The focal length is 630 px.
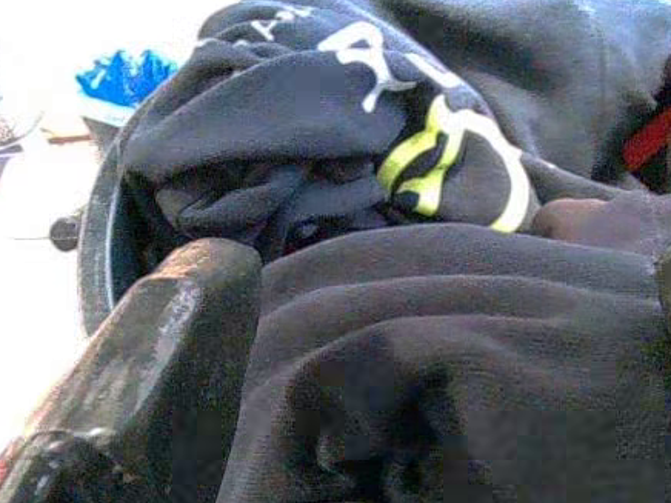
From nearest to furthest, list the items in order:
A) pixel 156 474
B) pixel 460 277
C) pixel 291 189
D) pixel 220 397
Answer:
pixel 156 474 → pixel 220 397 → pixel 460 277 → pixel 291 189

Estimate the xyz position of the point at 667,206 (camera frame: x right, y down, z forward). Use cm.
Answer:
(9.5, -1.3, 17.4)

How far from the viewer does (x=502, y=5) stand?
0.251 meters

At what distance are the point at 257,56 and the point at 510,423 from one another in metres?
0.154

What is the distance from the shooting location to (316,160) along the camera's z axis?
0.207m

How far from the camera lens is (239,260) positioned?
99 mm

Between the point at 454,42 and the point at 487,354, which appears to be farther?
the point at 454,42

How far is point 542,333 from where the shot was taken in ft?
0.339

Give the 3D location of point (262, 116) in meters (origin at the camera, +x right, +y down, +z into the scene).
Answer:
(-0.023, -0.042, 0.198)

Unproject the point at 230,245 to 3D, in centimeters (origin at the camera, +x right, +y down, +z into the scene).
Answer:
(-1.7, -0.1, 10.2)

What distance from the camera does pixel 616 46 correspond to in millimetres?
257

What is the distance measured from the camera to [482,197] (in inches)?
9.18

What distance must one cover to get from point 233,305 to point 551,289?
59 millimetres

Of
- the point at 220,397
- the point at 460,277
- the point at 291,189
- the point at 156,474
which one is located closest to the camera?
the point at 156,474

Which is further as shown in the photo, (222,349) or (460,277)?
(460,277)

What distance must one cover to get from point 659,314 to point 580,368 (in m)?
0.018

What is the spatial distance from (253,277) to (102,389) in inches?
1.83

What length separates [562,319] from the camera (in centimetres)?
10.5

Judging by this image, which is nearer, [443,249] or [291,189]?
[443,249]

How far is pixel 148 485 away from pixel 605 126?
25.6cm

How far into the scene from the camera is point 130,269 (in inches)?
8.58

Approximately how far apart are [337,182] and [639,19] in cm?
15.3

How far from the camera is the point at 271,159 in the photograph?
20.0 centimetres
